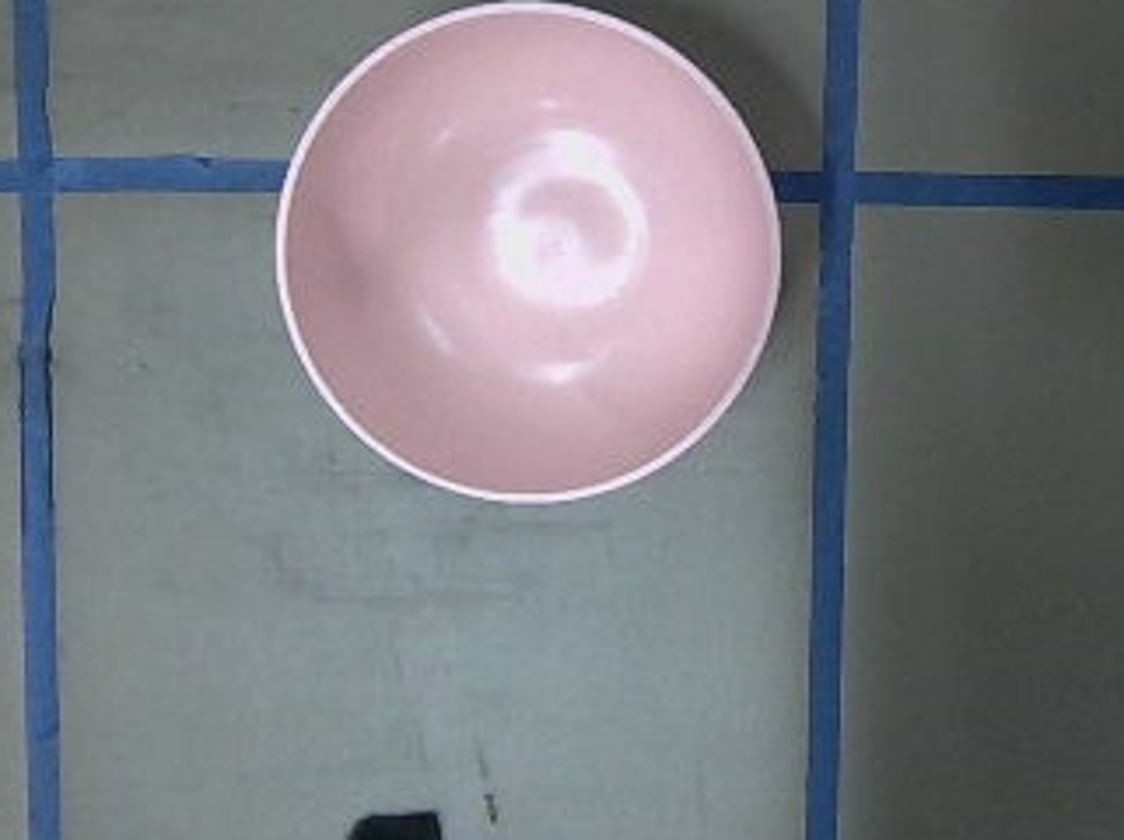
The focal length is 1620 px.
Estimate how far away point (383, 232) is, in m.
0.471
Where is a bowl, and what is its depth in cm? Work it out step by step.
Position in the image: (530, 246)
Edges: (278, 250), (779, 250)
Size in the image = 779 - 278 = 501 px
Actual size ≈ 13.5 cm
Distance = focal length · actual size / size in the image = 1620 · 13.5 / 501 = 43.7 cm
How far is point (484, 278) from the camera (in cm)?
48.2
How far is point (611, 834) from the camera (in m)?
0.503
